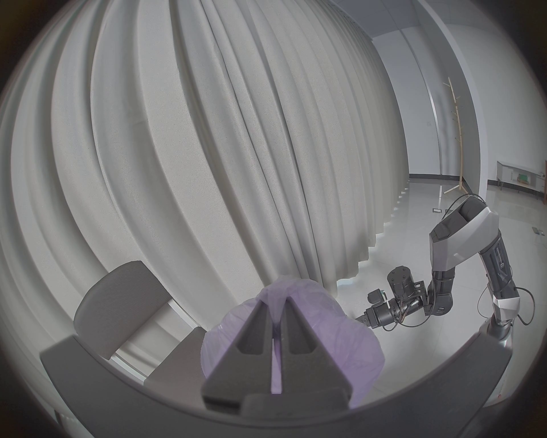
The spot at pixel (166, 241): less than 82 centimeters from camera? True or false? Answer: true
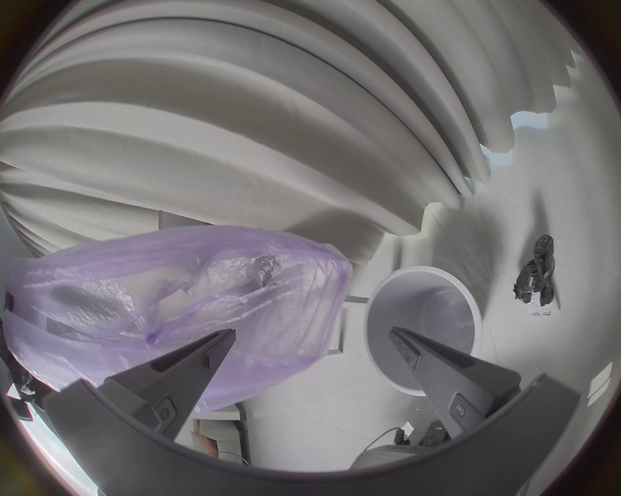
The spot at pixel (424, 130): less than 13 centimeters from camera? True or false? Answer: false
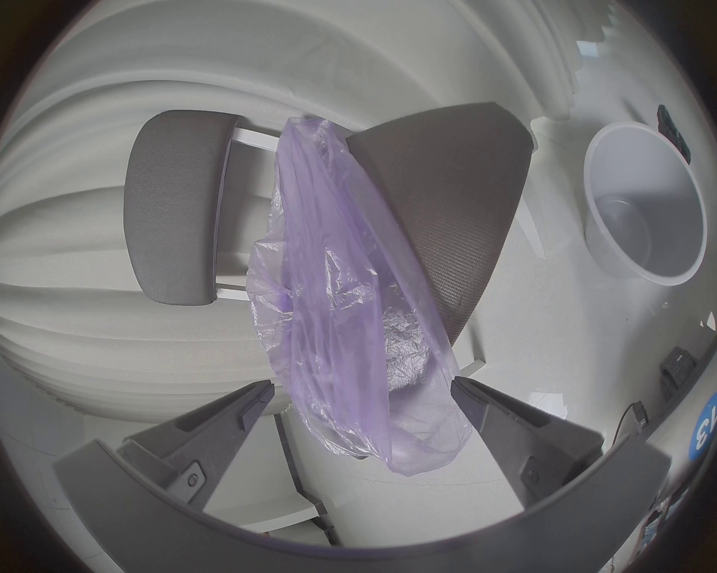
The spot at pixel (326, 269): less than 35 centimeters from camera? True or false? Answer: true
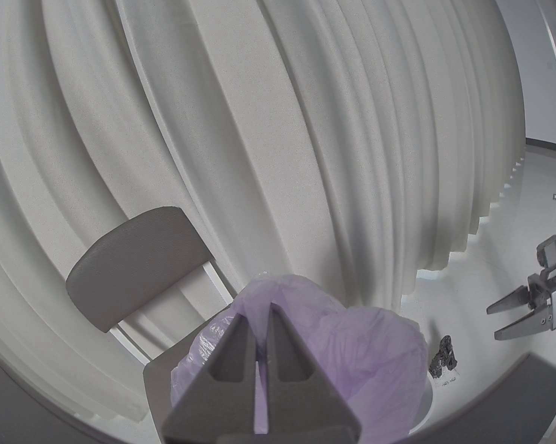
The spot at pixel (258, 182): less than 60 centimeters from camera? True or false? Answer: true
